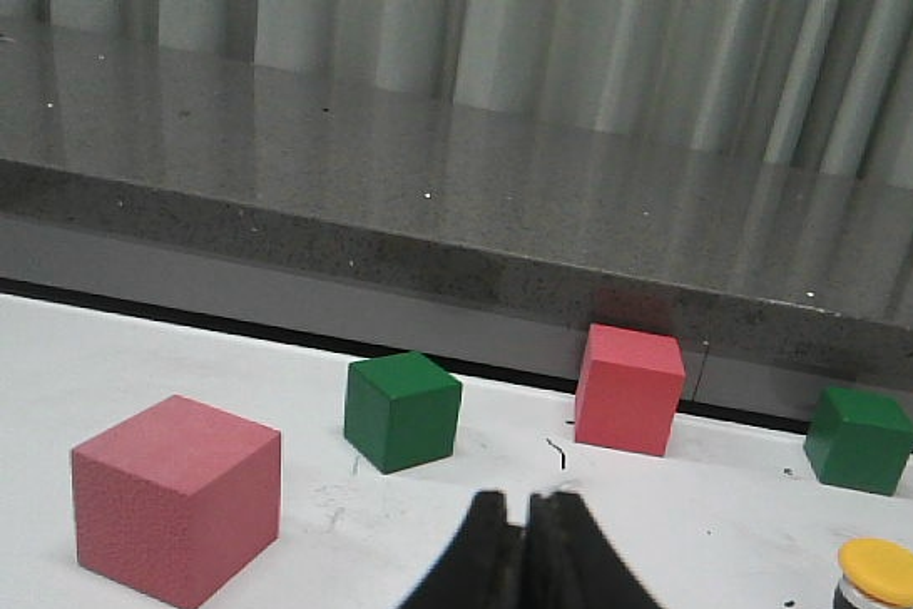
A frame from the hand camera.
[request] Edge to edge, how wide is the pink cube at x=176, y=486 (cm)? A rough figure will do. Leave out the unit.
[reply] 9
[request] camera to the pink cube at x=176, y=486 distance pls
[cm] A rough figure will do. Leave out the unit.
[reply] 33
